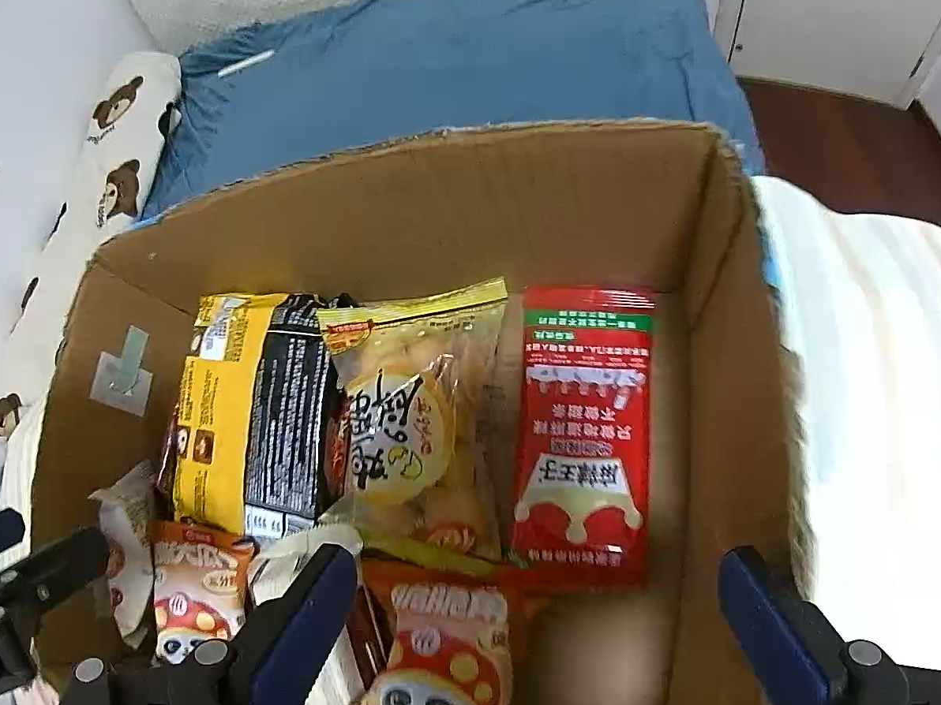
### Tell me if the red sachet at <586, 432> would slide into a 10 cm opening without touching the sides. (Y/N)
Y.

